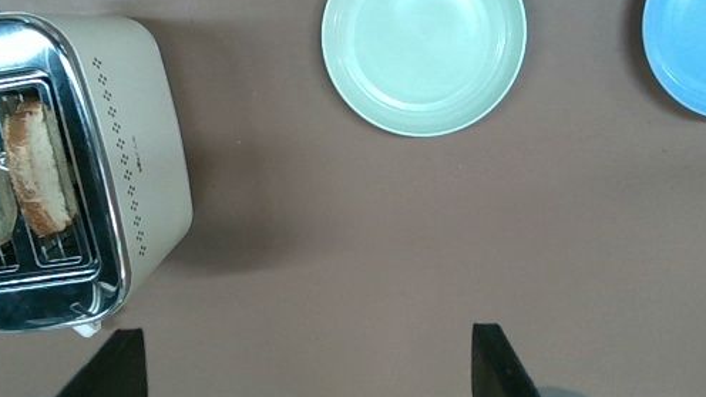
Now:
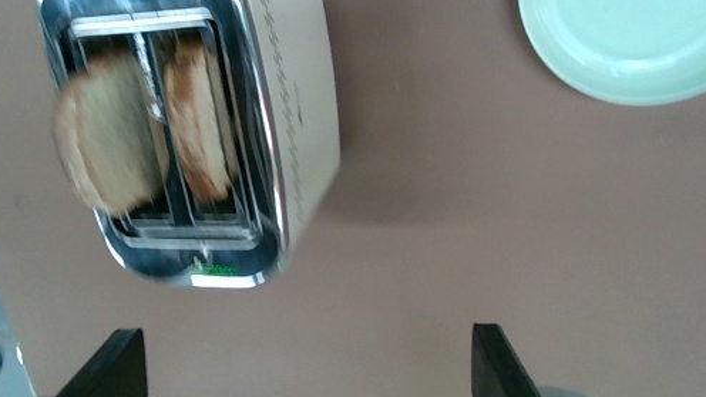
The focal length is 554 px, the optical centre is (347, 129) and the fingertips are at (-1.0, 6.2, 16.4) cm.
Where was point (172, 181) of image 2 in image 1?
[17, 227]
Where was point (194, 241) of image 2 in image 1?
[39, 280]
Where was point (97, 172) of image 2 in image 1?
out of view
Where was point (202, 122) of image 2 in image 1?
[38, 164]
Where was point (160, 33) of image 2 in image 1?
[2, 94]
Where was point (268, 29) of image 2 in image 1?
[100, 86]
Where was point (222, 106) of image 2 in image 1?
[61, 153]
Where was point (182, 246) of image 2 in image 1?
[27, 287]
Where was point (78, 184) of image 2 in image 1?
out of view
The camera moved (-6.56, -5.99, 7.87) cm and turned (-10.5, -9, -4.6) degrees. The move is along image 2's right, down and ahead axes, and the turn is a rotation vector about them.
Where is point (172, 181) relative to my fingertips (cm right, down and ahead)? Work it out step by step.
Match in image 1: (17, 227)
Lens distortion: small
Without the rotation = (17, 227) rotated by (10.5, 9, 4.6) degrees = (126, 100)
Disparity in y = 100 - 181 = -81 px
Pixels from centre = 100 - 129 = -29 px
Depth = (focal length * move down - pixels from centre * move ahead) / disparity = (554 * (-5.99) - (-29) * 7.87) / (-81) = (-3318.46 - (-228.23)) / (-81) = -3090.23 / (-81) = 38.2 cm
Right of the camera = (x - centre x) * depth / focal length = (172 - 347) * 38.2 / 554 = -12.1 cm
Down from the camera = (y - centre y) * depth / focal length = (181 - 129) * 38.2 / 554 = 3.6 cm
From the fingertips = (right, down, depth) - fingertips = (-12.1, 3.6, 38.2) - (-1.0, 6.2, 16.4) = (-11.1, -2.6, 21.8) cm
Between the fingers? no
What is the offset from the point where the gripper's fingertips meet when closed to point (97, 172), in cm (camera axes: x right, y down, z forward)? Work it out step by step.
Match in image 1: out of view, so can't triangulate
Estimated depth ≈ 35.0 cm
Right of the camera = (x - centre x) * depth / focal length = (97 - 347) * 35.0 / 554 = -15.8 cm
Down from the camera = (y - centre y) * depth / focal length = (172 - 129) * 35.0 / 554 = 2.7 cm
From the fingertips = (right, down, depth) - fingertips = (-15.8, 2.7, 35.0) - (-1.0, 6.2, 16.4) = (-14.8, -3.5, 18.6) cm
Between the fingers? no
